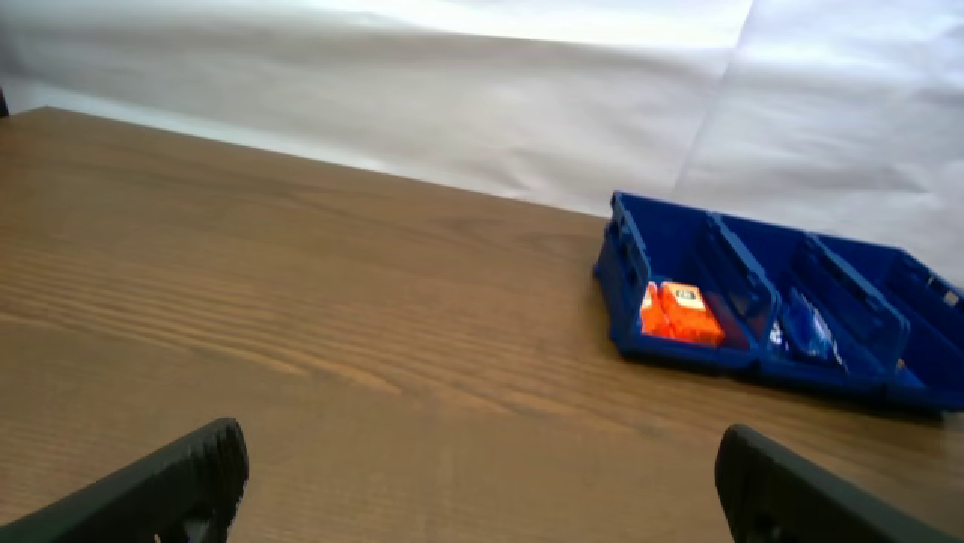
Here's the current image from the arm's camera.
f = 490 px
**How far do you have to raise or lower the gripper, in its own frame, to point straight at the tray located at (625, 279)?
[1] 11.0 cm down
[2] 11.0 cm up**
[1]

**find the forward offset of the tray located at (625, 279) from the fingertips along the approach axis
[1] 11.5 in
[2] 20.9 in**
[1]

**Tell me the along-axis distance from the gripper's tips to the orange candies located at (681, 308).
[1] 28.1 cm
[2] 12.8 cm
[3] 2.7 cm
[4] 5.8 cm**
[1]

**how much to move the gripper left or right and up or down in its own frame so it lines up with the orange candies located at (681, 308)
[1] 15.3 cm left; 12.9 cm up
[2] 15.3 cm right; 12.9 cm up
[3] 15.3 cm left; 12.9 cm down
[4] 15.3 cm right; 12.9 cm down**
[4]

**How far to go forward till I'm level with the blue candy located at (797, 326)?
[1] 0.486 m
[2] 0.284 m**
[2]

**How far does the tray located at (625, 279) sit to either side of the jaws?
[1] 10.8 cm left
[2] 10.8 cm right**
[2]

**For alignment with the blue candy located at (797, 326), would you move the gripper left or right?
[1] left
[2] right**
[2]

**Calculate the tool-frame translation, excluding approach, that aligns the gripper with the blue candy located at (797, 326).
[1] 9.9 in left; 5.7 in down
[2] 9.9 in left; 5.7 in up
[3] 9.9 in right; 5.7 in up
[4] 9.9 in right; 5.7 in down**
[4]

